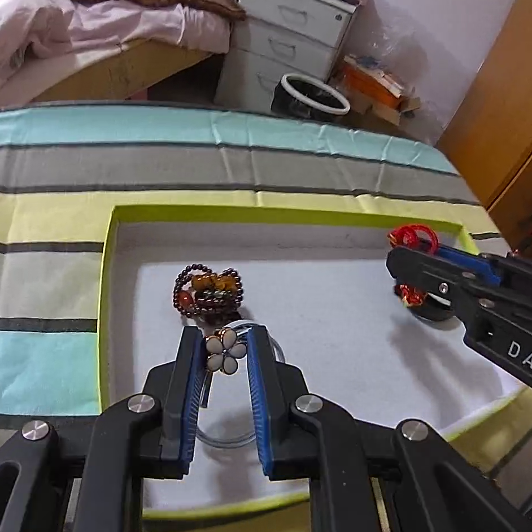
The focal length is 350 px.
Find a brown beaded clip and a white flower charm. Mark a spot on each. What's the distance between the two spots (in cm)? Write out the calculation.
Brown beaded clip: pixel (213, 299), depth ~ 16.5 cm
White flower charm: pixel (223, 347), depth ~ 11.8 cm
Offset in the image plane ~ 1.1 cm
Depth offset = 16.5 - 11.8 = 4.7 cm
Total distance = sqrt(offset in the image plane**2 + depth offset**2) = sqrt(1.1**2 + 4.7**2) = 4.8 cm
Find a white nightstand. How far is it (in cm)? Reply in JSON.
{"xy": [292, 31], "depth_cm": 101.3}
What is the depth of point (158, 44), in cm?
81.1
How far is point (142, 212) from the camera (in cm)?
18.5
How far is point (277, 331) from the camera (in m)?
0.186
